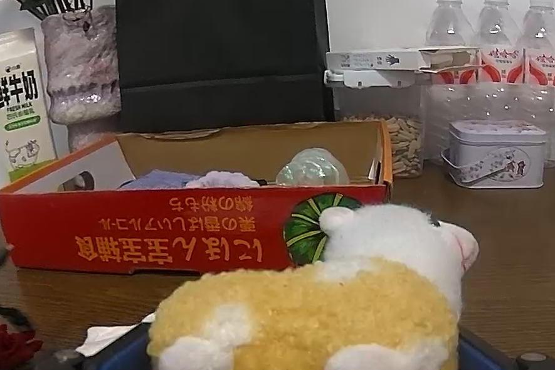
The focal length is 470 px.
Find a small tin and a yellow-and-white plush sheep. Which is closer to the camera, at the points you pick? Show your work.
Small tin: pixel (495, 153), depth ~ 46.8 cm
Yellow-and-white plush sheep: pixel (313, 332), depth ~ 10.9 cm
Comparison: 10.9 < 46.8
Answer: yellow-and-white plush sheep
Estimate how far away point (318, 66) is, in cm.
48.5
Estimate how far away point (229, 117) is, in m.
0.524
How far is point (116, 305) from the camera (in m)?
0.304
